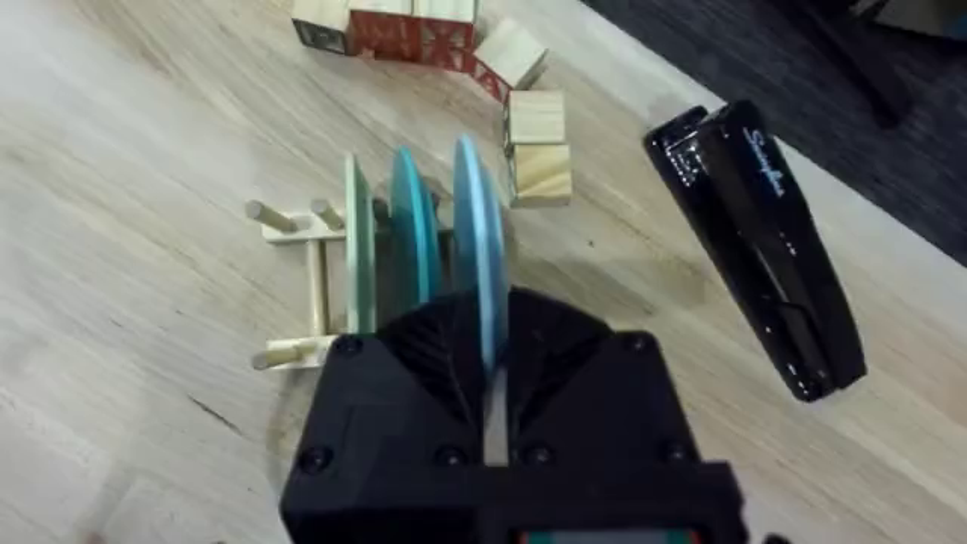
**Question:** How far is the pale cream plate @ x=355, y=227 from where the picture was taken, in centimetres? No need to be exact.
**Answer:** 21 cm

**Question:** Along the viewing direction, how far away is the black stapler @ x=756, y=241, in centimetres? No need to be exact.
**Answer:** 30 cm

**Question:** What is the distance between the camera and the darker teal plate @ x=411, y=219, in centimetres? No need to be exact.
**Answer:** 22 cm

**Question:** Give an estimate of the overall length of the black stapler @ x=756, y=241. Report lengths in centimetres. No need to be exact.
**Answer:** 17 cm

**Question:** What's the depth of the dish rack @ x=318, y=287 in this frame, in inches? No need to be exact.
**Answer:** 12 in

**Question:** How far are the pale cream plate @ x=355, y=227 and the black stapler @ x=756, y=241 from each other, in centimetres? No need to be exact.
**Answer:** 22 cm

